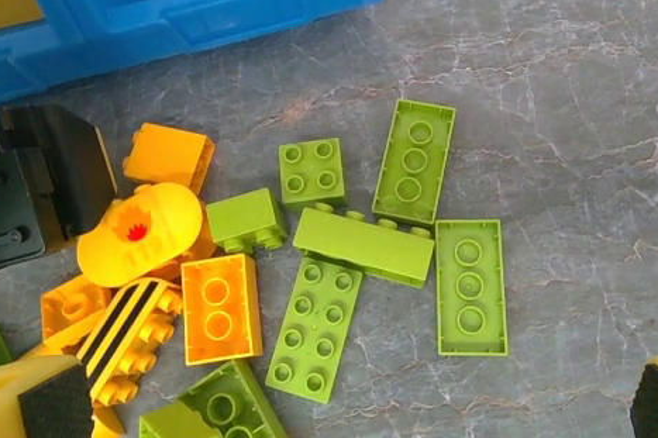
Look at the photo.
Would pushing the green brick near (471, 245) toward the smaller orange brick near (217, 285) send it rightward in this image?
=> no
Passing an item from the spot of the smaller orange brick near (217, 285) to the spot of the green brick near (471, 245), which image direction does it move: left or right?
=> right
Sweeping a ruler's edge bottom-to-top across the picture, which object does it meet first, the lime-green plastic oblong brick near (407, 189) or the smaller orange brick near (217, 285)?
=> the smaller orange brick
